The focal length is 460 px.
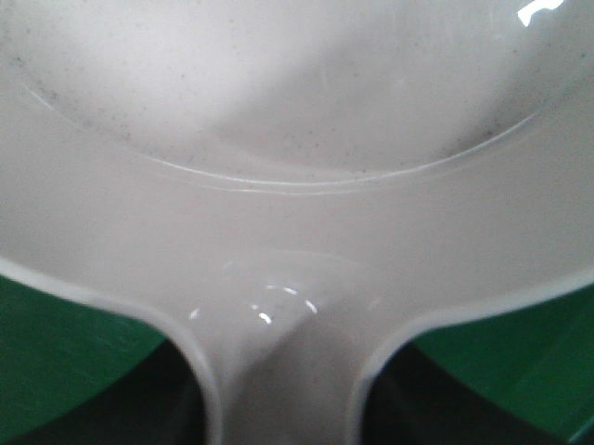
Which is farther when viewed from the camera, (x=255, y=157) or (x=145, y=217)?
(x=255, y=157)

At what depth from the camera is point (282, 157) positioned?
0.14m

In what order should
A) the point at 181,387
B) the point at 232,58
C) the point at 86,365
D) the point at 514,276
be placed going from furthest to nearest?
1. the point at 86,365
2. the point at 232,58
3. the point at 514,276
4. the point at 181,387

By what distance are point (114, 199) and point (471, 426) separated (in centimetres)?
9.3

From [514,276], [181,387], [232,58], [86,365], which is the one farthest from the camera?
[86,365]

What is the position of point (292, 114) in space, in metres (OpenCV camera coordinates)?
(0.003, -0.026, 0.135)

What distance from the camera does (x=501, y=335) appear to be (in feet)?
0.61

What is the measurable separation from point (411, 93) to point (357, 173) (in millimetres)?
27

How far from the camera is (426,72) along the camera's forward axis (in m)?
0.13

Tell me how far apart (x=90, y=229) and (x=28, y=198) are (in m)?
0.01

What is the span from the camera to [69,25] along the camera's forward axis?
0.405 ft

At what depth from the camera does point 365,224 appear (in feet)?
0.40

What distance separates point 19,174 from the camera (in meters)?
0.11

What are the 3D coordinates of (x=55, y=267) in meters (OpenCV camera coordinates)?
(-0.051, 0.015, 0.102)

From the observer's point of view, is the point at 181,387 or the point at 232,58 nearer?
the point at 181,387

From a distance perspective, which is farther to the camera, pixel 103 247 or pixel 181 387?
pixel 103 247

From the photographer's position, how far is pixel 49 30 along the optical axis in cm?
12.3

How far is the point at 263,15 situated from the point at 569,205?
89mm

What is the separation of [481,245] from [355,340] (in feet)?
0.13

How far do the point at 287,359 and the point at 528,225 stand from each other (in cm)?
6.3

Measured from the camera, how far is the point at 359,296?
104 mm

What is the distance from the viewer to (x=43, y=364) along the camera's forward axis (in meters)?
0.19

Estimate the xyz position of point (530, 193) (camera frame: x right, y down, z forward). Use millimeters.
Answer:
(60, -2, 112)
